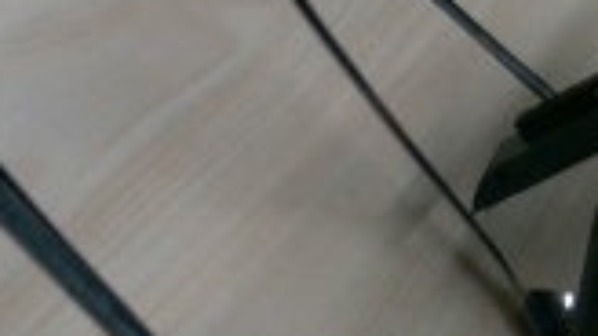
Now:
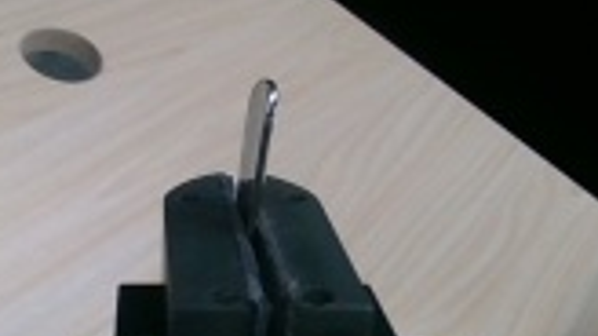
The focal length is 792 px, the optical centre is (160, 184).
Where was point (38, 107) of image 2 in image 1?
out of view
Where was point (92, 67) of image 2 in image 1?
out of view
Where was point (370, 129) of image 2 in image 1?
out of view
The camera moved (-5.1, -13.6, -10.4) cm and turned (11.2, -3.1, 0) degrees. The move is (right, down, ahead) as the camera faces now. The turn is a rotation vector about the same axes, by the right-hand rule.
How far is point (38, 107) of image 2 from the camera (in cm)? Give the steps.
Match in image 1: out of view, so can't triangulate
Depth by eye ≈ 43.3 cm
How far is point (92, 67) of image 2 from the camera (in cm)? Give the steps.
Match in image 1: out of view, so can't triangulate
Depth by eye ≈ 47.0 cm
